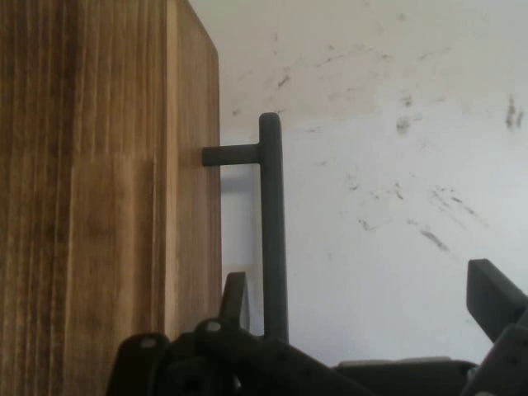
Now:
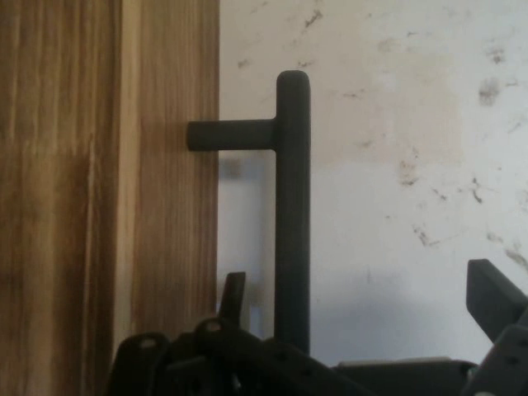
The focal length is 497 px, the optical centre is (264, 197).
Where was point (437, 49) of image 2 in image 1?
[367, 99]
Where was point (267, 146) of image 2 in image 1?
[254, 161]
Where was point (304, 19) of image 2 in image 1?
[278, 81]
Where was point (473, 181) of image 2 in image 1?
[396, 185]
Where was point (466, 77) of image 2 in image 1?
[387, 116]
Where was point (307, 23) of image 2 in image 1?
[279, 84]
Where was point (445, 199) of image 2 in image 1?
[378, 198]
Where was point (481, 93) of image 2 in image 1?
[398, 126]
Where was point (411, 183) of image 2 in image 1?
[355, 188]
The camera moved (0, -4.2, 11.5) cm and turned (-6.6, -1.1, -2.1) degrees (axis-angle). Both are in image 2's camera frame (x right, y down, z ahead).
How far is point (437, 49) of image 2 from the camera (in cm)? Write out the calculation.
Same point in image 1: (367, 99)
Lens distortion: small
With the camera's turn undone = (367, 99) rotated by (6.6, 1.1, 2.1) degrees = (385, 42)
Parallax in x = 385 - 437 = -52 px
Pixels from centre = 385 - 264 = 121 px
Depth = (focal length * move right - pixels from centre * move ahead) / parallax = (497 * 0 - 121 * 11.5) / (-52) = (0 - 1391.5) / (-52) = -1391.5 / (-52) = 26.8 cm
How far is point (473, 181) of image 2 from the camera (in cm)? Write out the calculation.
Same point in image 1: (396, 185)
Lens distortion: small
With the camera's turn undone = (396, 185) rotated by (6.6, 1.1, 2.1) degrees = (409, 132)
Parallax in x = 409 - 473 = -64 px
Pixels from centre = 409 - 264 = 145 px
Depth = (focal length * move right - pixels from centre * move ahead) / parallax = (497 * 0 - 145 * 11.5) / (-64) = (0 - 1667.5) / (-64) = -1667.5 / (-64) = 26.1 cm
